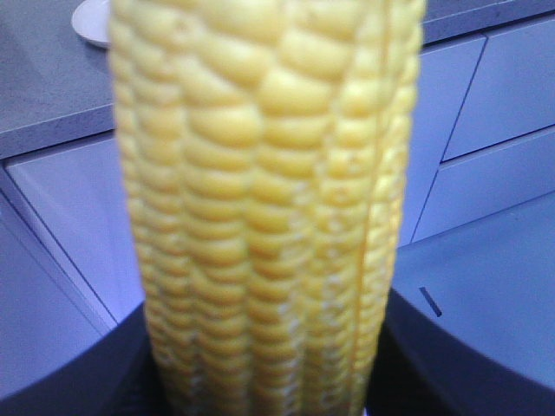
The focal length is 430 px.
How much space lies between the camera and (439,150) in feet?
3.088

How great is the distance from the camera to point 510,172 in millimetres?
1155

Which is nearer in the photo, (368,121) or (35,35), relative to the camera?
(368,121)

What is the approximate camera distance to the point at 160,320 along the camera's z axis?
0.082 metres

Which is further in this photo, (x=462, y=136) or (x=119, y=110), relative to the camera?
(x=462, y=136)

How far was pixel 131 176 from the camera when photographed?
7.4 centimetres

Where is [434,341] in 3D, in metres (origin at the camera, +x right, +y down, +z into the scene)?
(0.030, 0.027, 0.076)

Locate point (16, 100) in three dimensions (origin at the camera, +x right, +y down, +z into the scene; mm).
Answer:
(-337, -122, 579)

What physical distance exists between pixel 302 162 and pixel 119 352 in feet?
0.163

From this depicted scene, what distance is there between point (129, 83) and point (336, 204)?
0.125 ft

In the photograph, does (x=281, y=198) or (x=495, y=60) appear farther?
(x=495, y=60)

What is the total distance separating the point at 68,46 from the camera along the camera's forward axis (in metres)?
0.667

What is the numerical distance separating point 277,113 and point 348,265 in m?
0.031

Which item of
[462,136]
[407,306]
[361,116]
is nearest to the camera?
[361,116]

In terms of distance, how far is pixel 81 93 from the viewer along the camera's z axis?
0.591 m

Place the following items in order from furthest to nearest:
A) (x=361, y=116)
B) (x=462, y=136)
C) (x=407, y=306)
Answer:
(x=462, y=136)
(x=407, y=306)
(x=361, y=116)

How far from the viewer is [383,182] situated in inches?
2.94

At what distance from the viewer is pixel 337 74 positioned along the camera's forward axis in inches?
2.42

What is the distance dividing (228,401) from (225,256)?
3.3cm

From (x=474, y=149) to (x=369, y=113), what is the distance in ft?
3.412

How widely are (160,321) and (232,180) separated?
0.035 metres

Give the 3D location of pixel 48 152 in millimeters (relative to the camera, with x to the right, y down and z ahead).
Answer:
(-304, -54, 600)

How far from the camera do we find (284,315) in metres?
0.075
